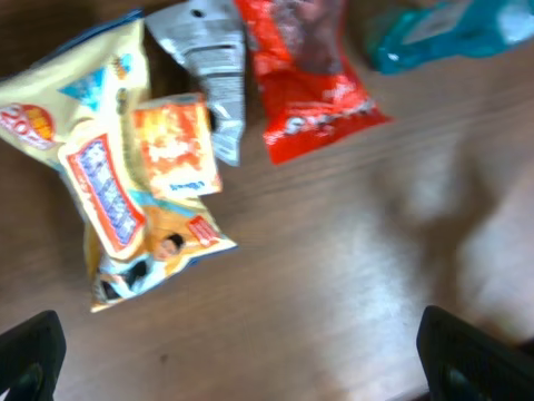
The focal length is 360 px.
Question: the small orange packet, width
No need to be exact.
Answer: 50 mm

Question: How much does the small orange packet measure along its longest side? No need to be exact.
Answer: 77 mm

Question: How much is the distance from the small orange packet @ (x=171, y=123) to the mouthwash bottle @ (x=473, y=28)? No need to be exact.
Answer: 209 mm

